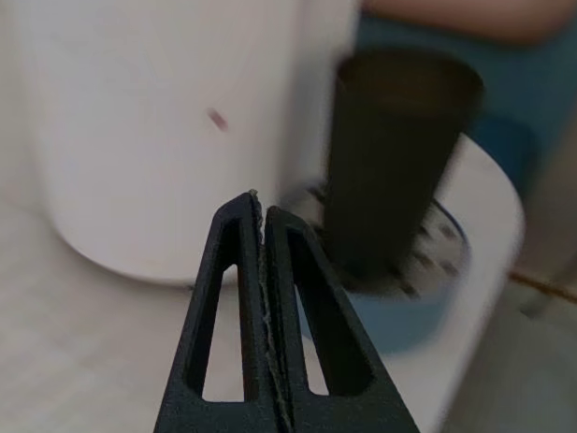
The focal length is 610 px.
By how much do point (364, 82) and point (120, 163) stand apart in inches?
5.62

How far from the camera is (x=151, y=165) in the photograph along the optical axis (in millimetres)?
337

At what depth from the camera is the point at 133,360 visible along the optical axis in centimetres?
36.5

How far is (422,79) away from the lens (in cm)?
35.1

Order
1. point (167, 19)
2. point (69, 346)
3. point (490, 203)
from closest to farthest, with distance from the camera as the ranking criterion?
point (167, 19)
point (69, 346)
point (490, 203)

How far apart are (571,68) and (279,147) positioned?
1.088 metres

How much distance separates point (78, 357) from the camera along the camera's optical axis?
0.362 metres

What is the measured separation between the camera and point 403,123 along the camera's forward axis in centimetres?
29.9

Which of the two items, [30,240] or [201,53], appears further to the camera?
[30,240]

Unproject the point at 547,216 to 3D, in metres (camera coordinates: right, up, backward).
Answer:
(0.572, -0.002, -1.471)

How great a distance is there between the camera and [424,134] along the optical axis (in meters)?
0.304

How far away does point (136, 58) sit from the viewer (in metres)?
0.297

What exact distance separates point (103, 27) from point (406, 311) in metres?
0.226

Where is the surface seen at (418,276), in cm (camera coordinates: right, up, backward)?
(7.5, -3.6, -37.6)

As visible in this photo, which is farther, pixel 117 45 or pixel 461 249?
pixel 461 249

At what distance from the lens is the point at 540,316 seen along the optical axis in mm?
1494

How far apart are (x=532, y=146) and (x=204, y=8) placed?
3.806 feet

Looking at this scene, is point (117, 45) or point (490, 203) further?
point (490, 203)

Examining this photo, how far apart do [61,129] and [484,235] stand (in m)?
0.317

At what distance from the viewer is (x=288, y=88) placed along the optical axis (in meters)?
0.333

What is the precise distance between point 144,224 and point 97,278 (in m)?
0.080

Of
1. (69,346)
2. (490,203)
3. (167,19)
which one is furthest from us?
(490,203)

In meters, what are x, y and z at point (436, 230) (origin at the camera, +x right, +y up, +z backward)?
(0.092, -0.010, -0.411)
